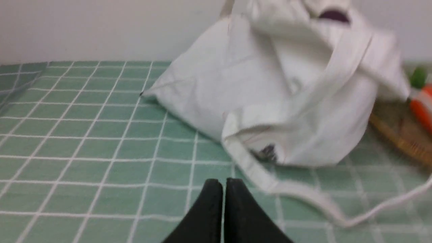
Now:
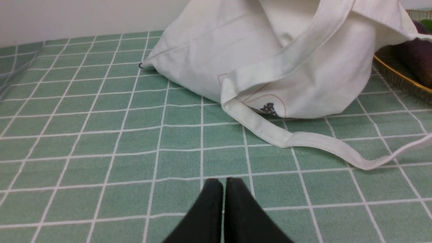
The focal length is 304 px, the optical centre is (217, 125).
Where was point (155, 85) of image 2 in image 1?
[153, 116]
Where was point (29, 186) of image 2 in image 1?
[13, 209]
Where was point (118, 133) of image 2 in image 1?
[109, 162]
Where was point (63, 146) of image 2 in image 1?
[52, 171]
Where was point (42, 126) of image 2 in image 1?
[34, 147]
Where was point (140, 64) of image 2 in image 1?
[141, 94]
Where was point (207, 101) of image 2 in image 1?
[203, 138]
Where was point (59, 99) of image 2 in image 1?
[56, 122]
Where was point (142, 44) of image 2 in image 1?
[145, 73]
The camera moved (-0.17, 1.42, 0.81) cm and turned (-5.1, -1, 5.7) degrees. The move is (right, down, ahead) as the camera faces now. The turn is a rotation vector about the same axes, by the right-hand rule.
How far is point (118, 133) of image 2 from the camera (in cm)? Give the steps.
Same point in image 1: (109, 162)
Lens distortion: small
Without the rotation = (109, 162) rotated by (5.1, 1, -5.7) degrees = (119, 145)
Disparity in y = 145 - 133 = 12 px
Pixels from centre = 145 - 125 = 20 px
Depth = (focal length * move down - pixels from centre * move ahead) / disparity = (304 * 1.42 - 20 * 0.81) / 12 = (431.68 - 16.2) / 12 = 415.48 / 12 = 34.6 cm
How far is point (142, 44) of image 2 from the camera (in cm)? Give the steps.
Same point in image 1: (145, 73)
Lens distortion: small
Without the rotation = (145, 73) rotated by (5.1, 1, -5.7) degrees = (143, 52)
Disparity in y = 52 - 44 = 8 px, too small to triangulate
Estimated depth: about 50.0 cm
